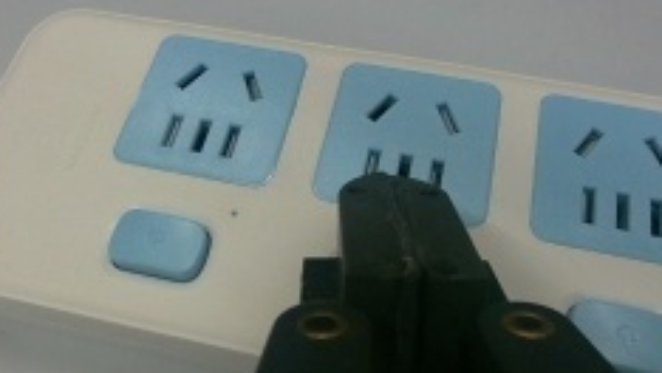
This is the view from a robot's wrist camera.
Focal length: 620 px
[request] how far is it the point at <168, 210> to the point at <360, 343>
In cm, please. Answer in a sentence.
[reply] The vector from the point at <168, 210> to the point at <360, 343> has a length of 6.4 centimetres.
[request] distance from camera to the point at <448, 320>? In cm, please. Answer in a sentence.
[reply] The camera sees the point at <448, 320> at a depth of 7.4 centimetres.
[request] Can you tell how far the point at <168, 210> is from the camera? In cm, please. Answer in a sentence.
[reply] The camera is separated from the point at <168, 210> by 11.9 centimetres.
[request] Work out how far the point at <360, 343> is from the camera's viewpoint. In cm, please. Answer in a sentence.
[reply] Looking through the camera, the point at <360, 343> is about 6.7 centimetres away.
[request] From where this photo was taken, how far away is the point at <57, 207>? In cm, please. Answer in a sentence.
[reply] Along the camera's viewing axis, the point at <57, 207> is 12.1 centimetres out.
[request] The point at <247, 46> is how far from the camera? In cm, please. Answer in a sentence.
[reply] The point at <247, 46> lies at roughly 13.8 centimetres from the camera.
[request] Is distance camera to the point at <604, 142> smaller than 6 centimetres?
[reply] No.
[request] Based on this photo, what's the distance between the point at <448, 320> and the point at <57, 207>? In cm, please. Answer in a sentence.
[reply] Between the point at <448, 320> and the point at <57, 207>, the distance is 8.3 centimetres.
